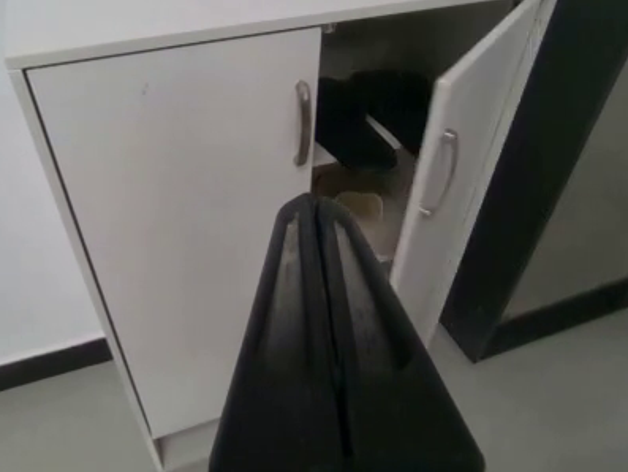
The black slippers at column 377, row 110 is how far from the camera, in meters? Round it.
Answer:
around 0.77 meters
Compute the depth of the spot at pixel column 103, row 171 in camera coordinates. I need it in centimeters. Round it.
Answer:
around 46 centimeters
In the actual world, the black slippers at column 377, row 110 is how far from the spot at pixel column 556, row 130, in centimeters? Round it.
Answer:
around 28 centimeters
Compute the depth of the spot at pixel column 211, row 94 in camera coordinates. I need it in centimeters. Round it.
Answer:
around 46 centimeters
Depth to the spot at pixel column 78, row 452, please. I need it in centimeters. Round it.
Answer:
around 98 centimeters
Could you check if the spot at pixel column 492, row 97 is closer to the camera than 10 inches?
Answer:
no
